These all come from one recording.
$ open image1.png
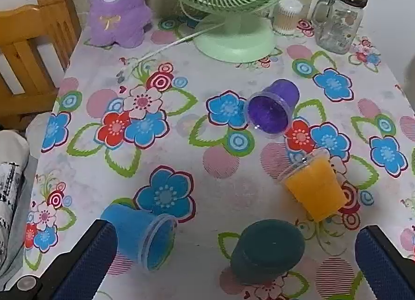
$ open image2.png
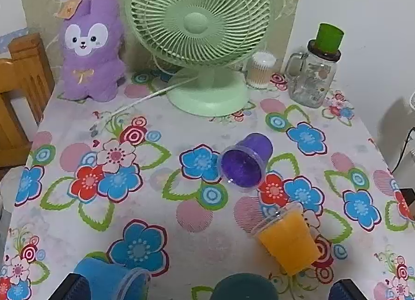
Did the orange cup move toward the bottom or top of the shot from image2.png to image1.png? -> top
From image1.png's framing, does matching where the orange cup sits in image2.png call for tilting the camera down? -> no
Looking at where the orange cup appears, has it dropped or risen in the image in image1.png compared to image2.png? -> risen
